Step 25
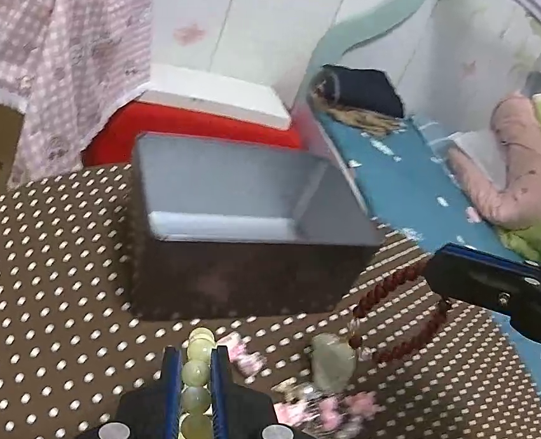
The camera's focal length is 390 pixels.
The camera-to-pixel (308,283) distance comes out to 23.5 cm.
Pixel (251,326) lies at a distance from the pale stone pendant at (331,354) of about 5.3 cm.
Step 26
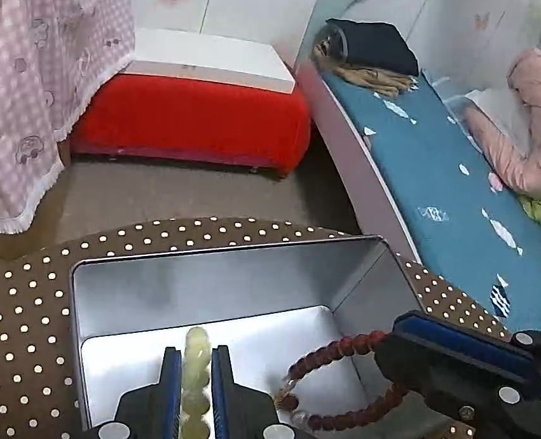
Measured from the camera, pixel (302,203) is 142.2 cm away.
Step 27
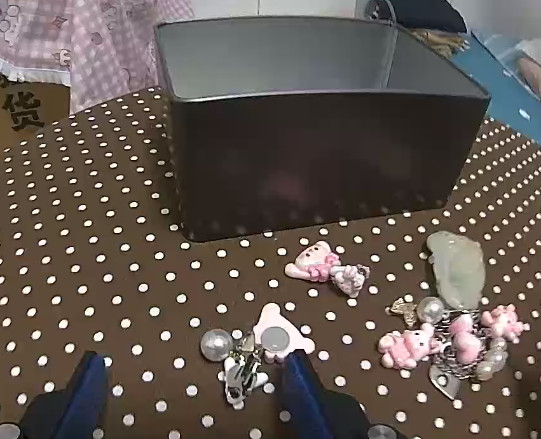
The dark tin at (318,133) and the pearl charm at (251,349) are 8.1 cm apart.
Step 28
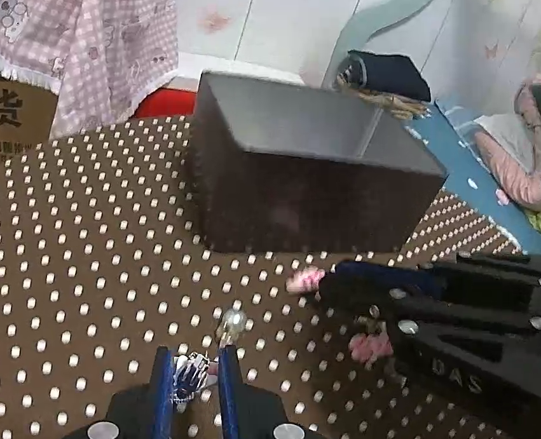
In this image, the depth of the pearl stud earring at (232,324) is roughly 17.5 cm.
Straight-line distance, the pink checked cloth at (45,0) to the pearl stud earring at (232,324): 71.7 cm.
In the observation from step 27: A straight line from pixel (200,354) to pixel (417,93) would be 12.7 cm long.
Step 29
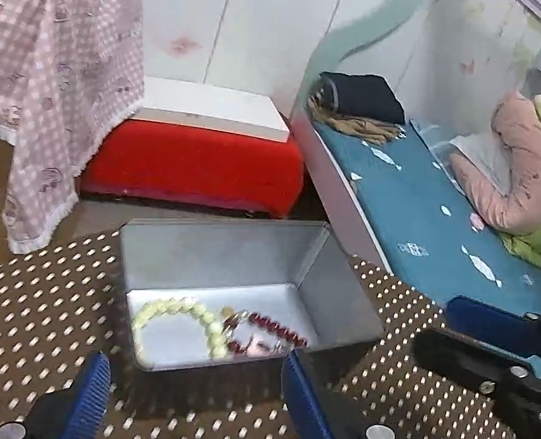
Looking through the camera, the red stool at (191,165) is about 128.7 cm away.
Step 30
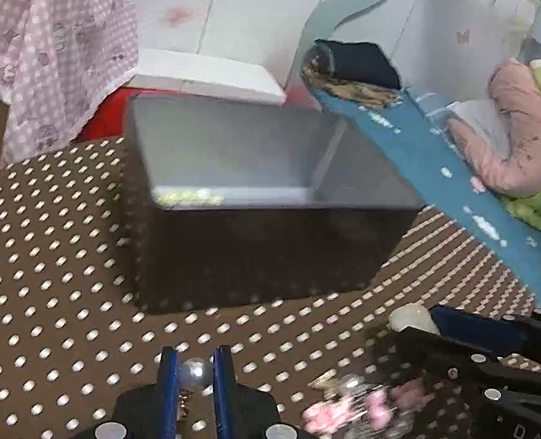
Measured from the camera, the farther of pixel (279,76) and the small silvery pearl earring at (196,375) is pixel (279,76).
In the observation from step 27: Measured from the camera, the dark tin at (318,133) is 14.3 cm away.
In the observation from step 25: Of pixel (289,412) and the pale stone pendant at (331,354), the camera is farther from the pale stone pendant at (331,354).
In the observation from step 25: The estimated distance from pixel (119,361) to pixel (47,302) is 5.6 cm.
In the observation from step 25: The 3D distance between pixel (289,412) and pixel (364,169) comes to 106.5 cm.
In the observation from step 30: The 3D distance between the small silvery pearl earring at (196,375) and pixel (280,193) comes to 17.9 cm.
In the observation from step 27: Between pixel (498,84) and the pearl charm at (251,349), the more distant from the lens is pixel (498,84).
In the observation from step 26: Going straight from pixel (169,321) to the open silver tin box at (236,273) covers 4.6 cm.
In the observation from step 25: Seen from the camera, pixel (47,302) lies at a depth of 19.5 cm.
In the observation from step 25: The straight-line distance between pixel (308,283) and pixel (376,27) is 152.9 cm.
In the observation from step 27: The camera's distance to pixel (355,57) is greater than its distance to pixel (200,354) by 8.9 cm.
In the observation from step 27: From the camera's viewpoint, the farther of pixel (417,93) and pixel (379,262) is pixel (379,262).
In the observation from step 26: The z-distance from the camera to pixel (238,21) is 130.7 cm.
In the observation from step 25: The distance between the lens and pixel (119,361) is 18.7 cm.
